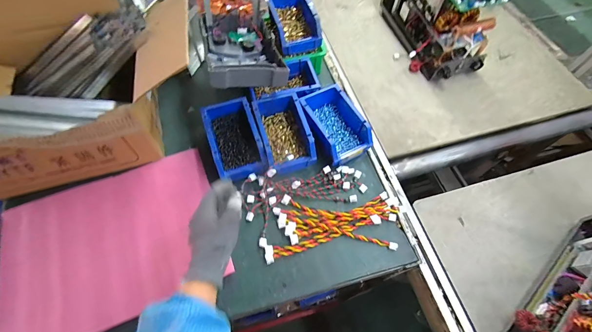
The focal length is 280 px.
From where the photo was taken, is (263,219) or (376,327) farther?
(376,327)

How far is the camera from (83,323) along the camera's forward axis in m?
0.464

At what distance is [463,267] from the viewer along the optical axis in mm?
535

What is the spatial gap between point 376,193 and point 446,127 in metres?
0.274

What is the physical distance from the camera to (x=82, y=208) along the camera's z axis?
56.4 centimetres

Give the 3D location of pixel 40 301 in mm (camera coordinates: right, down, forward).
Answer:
(-441, 234, 490)

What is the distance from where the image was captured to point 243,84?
0.546m

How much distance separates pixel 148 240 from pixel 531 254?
2.399ft

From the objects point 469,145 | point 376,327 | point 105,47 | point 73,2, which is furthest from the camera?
point 376,327

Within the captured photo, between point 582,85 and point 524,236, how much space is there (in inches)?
19.50

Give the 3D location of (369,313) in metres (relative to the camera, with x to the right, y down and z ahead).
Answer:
(0.298, 0.595, 1.147)

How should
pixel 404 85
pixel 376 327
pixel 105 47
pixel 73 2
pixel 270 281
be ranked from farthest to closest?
1. pixel 376 327
2. pixel 73 2
3. pixel 404 85
4. pixel 105 47
5. pixel 270 281

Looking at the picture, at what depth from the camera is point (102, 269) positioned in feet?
1.663

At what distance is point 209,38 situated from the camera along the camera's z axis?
2.159ft

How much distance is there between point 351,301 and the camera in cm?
116.1

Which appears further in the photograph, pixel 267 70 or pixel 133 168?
pixel 133 168

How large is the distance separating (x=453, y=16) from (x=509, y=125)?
0.988ft

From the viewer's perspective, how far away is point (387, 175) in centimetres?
63.6

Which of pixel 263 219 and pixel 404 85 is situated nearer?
pixel 263 219

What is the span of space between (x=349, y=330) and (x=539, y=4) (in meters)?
1.331

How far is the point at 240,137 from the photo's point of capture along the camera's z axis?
615 mm

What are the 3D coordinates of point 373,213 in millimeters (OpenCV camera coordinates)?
(150, 93, 552)

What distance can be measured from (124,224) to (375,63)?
28.72 inches
